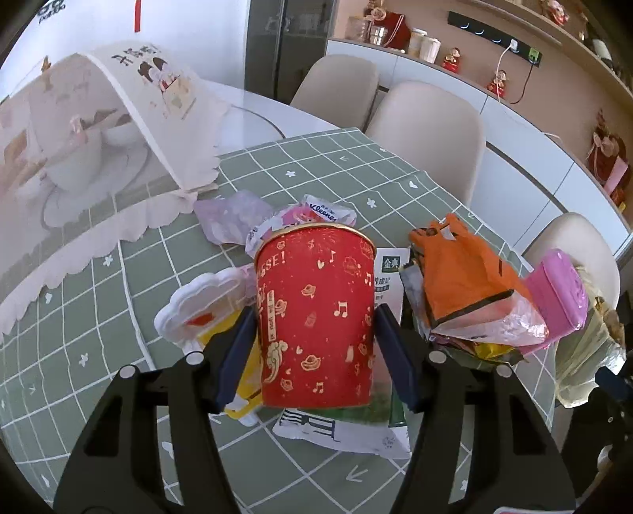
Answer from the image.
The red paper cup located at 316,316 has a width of 5.4 cm.
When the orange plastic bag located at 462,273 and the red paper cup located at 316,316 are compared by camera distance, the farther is the orange plastic bag.
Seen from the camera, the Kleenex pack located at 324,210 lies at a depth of 23.2 cm.
